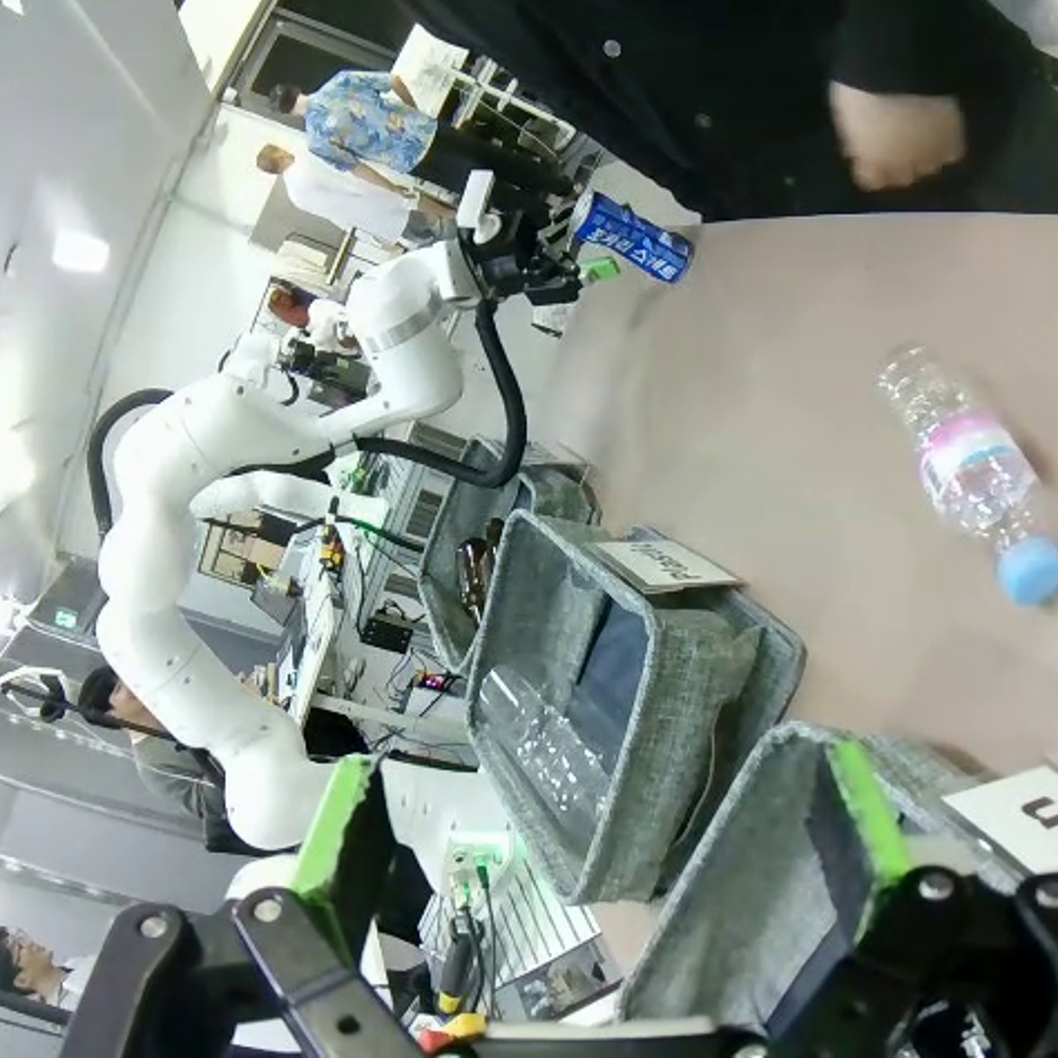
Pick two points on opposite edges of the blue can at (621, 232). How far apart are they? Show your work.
True size ≈ 13.1 cm
Edges: (574, 211), (687, 263)
Size in pixels = √((687 − 574)² + (263 − 211)²) = 124 px
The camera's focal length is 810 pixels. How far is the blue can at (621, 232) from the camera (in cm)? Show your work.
Depth = focal length × true size ÷ size in pixels = 810 × 13.1 ÷ 124 = 85.6 cm
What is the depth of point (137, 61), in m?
3.407
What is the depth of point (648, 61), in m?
0.593
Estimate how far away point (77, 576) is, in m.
4.798
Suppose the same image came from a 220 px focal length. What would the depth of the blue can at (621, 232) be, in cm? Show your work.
Depth = focal length × true size ÷ size in pixels = 220 × 13.1 ÷ 124 = 23.2 cm
